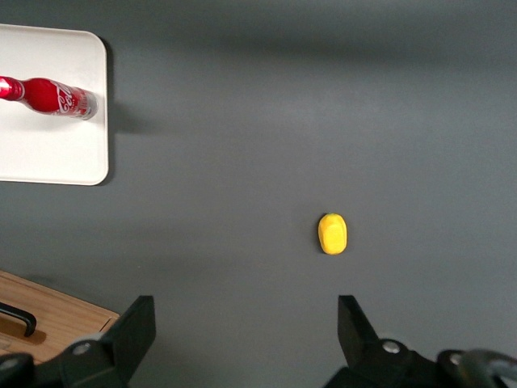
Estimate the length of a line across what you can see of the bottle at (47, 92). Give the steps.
Physical size ≈ 4.8 cm
Edges: (44, 113), (50, 79)
Apparent size = √((50 − 44)² + (113 − 79)²) = 35 px
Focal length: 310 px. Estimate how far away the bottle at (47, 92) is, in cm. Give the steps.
Depth = focal length × physical size ÷ apparent size = 310 × 4.8 ÷ 35 = 42.5 cm
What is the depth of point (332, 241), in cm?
57.8
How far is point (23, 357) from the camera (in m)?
0.093
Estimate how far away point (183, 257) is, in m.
0.613
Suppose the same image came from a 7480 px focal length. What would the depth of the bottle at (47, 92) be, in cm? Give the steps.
Depth = focal length × physical size ÷ apparent size = 7480 × 4.8 ÷ 35 = 1025.8 cm
